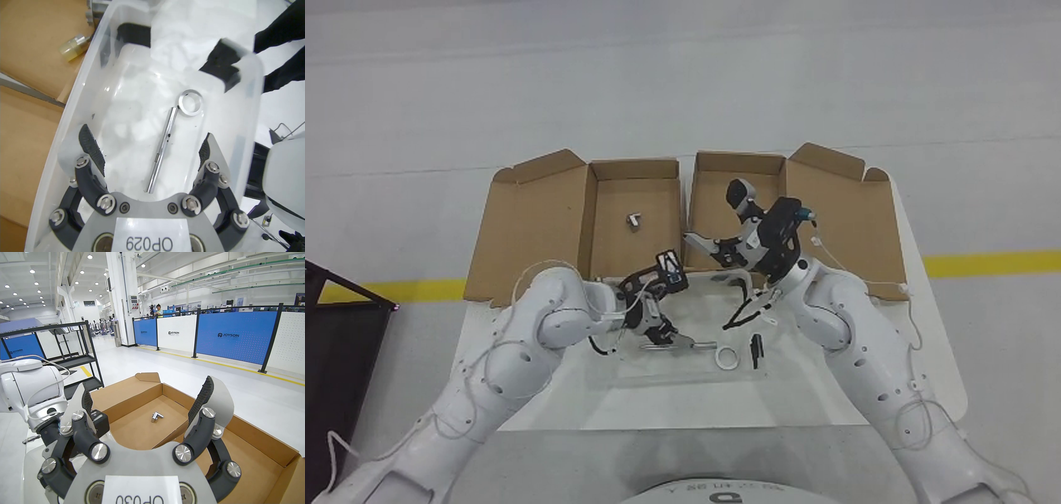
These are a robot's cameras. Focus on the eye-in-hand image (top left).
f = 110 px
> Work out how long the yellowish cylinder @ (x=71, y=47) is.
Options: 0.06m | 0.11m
0.06m
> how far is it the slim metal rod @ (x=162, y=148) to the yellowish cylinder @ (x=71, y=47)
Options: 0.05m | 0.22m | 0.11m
0.22m
